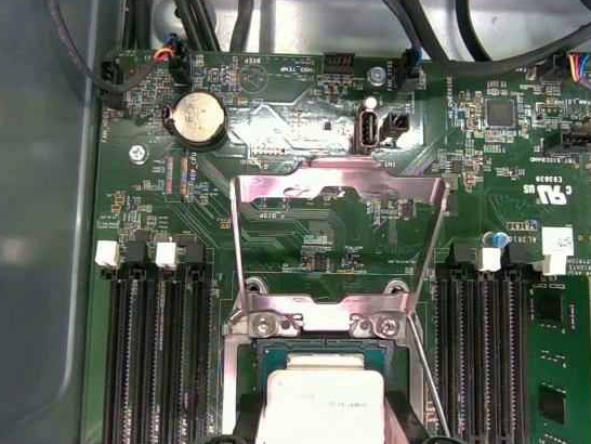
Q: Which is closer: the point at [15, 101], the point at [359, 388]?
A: the point at [15, 101]
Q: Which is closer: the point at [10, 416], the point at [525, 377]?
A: the point at [10, 416]
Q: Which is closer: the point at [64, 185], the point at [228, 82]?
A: the point at [64, 185]
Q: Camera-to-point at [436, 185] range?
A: about 17.1 centimetres
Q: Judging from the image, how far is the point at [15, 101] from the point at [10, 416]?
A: about 9.0 centimetres
